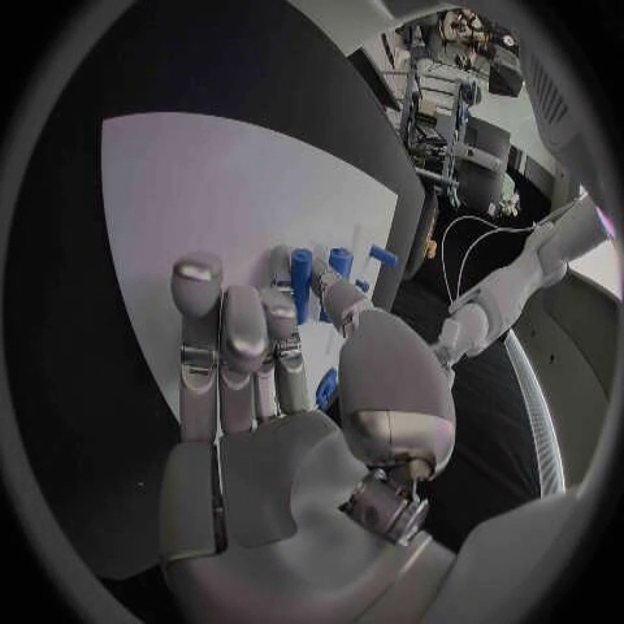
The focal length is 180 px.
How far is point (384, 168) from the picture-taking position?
20.9 centimetres

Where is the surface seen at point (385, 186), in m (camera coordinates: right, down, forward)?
(0.123, -0.157, 0.233)

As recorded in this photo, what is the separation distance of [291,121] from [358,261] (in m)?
0.177

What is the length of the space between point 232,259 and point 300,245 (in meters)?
0.063

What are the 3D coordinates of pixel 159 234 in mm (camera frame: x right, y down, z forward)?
(-75, -31, 67)

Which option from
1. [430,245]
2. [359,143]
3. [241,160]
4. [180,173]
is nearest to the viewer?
[180,173]

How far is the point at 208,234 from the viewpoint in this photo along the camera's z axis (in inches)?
3.47

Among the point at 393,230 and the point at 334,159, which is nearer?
the point at 334,159

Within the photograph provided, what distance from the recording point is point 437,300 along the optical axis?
237.4 cm

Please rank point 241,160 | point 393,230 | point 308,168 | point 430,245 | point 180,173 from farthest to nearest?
1. point 430,245
2. point 393,230
3. point 308,168
4. point 241,160
5. point 180,173

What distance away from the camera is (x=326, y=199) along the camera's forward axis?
0.148m

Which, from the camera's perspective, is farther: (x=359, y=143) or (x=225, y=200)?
(x=359, y=143)

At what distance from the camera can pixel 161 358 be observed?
0.292 feet

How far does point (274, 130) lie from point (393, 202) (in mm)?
270

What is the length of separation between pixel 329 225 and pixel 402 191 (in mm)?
260

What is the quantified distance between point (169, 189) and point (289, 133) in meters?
0.083

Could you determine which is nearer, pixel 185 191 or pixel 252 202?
pixel 185 191

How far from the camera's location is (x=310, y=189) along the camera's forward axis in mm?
129

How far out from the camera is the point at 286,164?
4.15 inches

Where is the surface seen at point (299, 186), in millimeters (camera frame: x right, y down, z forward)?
(-6, -77, 121)

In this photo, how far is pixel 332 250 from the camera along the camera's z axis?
15.6 centimetres

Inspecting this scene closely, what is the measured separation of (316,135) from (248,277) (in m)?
0.105

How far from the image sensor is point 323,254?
17.5 centimetres
